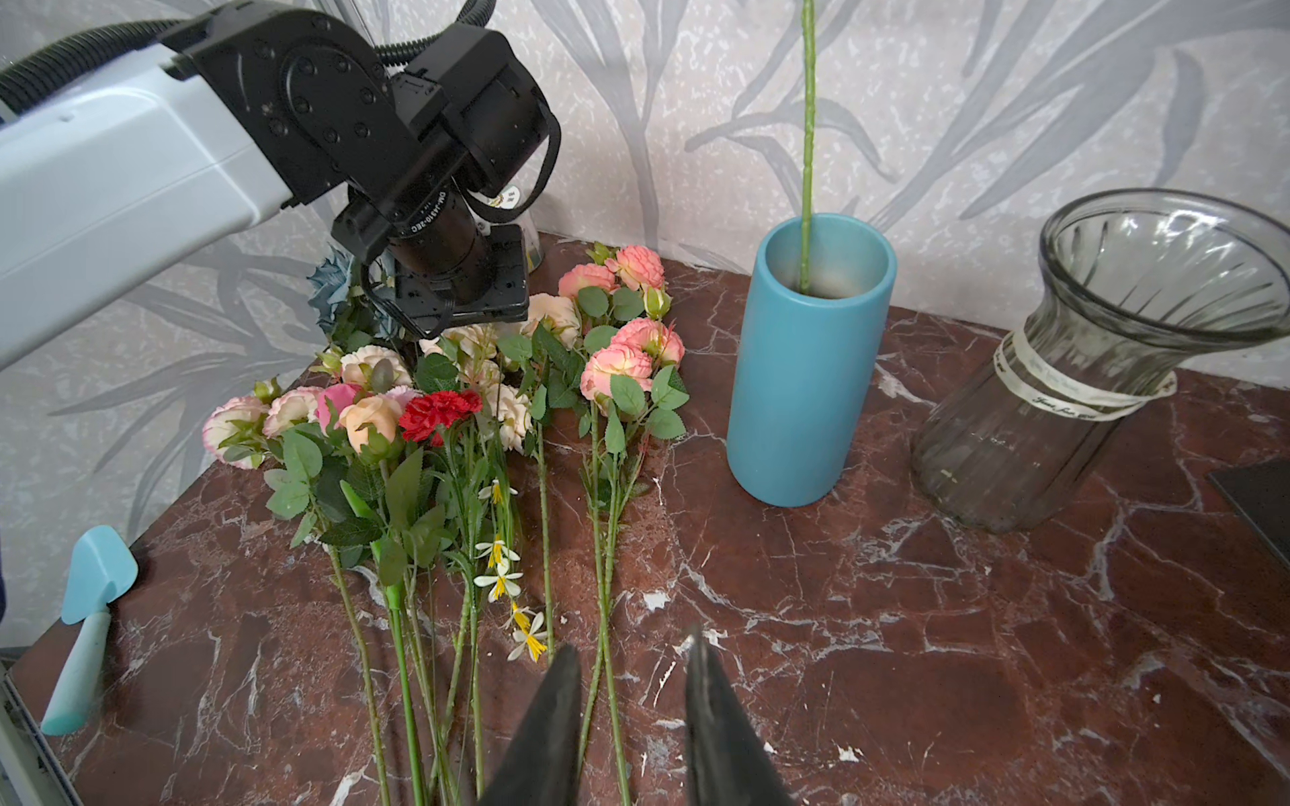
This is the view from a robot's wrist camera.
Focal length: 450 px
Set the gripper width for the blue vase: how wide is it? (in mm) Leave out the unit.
79
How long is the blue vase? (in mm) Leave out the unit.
215
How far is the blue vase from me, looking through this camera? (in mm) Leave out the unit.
246
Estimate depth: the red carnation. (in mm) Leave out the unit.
397
